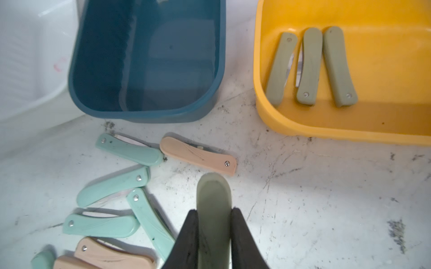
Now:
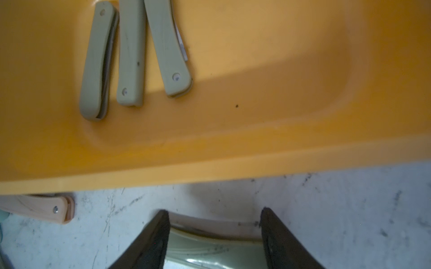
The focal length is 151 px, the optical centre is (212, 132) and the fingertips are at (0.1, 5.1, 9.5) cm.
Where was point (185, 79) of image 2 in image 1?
[355, 98]
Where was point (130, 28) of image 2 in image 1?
[313, 56]
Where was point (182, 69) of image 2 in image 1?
[353, 92]
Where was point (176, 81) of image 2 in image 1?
[348, 98]
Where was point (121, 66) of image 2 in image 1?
[303, 78]
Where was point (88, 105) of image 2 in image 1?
[273, 96]
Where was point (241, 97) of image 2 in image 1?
[386, 118]
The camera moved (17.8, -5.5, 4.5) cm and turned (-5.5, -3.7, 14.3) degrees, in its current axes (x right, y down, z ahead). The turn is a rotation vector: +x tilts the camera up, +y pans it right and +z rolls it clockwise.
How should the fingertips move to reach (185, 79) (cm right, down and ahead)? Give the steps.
In image 1: (355, 98)
Lens distortion: small
Corrected for the turn = (355, 98) rotated by (5.5, 3.7, -14.3) degrees = (365, 40)
Shift in x = 365 - 185 = 180 px
Pixels from centre = 365 - 212 = 153 px
Depth = (focal length * move right - pixels from centre * move ahead) / shift = (151 * 17.8 - 153 * 4.5) / 180 = (2687.8 - 688.5) / 180 = 1999.3 / 180 = 11.1 cm
Right of the camera: about -2.0 cm
Down from the camera: about -3.6 cm
Offset = (right, down, depth) - fingertips = (-2.0, -3.6, 11.1) - (0.1, 5.1, 9.5) = (-2.1, -8.7, 1.6) cm
If I closed now, would that point be between the fingertips? no
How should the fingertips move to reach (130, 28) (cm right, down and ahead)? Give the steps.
In image 1: (313, 56)
Lens distortion: small
Corrected for the turn = (313, 56) rotated by (5.5, 3.7, -14.3) degrees = (308, 6)
Shift in x = 308 - 130 = 178 px
Pixels from centre = 308 - 212 = 96 px
Depth = (focal length * move right - pixels from centre * move ahead) / shift = (151 * 17.8 - 96 * 4.5) / 178 = (2687.8 - 432) / 178 = 2255.8 / 178 = 12.7 cm
Right of the camera: about -6.9 cm
Down from the camera: about -8.2 cm
Offset = (right, down, depth) - fingertips = (-6.9, -8.2, 12.7) - (0.1, 5.1, 9.5) = (-7.0, -13.3, 3.2) cm
If I closed now, would that point be between the fingertips? no
